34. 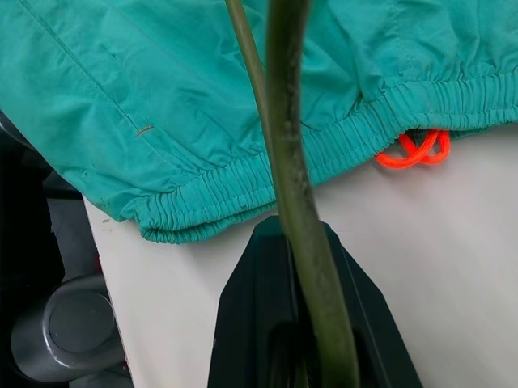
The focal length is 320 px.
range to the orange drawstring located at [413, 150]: 5.9 inches
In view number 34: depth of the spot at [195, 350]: 6.4 inches
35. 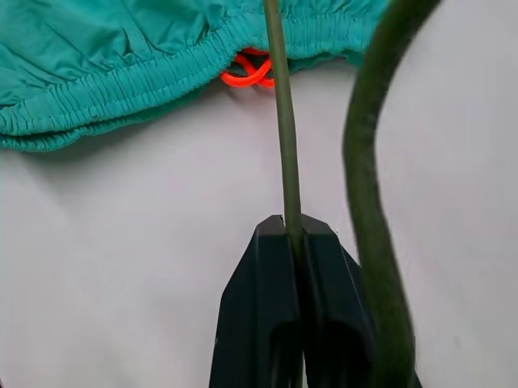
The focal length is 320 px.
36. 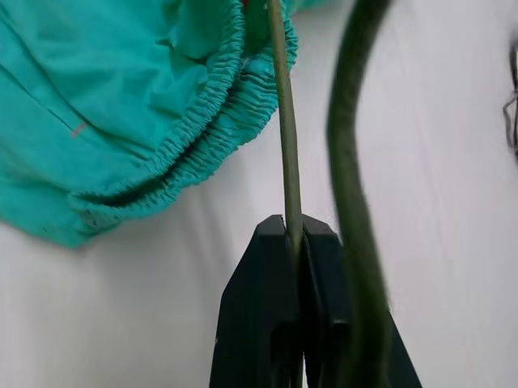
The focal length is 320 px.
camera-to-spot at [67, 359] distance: 5.2 inches
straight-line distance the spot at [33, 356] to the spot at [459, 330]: 13.2 inches
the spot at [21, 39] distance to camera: 5.2 inches
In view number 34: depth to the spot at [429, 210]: 6.2 inches
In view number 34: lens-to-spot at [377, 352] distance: 2.2 inches
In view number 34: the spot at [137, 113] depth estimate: 6.4 inches
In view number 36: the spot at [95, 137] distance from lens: 5.3 inches
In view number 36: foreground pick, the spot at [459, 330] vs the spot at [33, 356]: The spot at [33, 356]
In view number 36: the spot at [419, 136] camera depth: 11.6 inches
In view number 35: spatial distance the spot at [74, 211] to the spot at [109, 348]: 2.7 inches
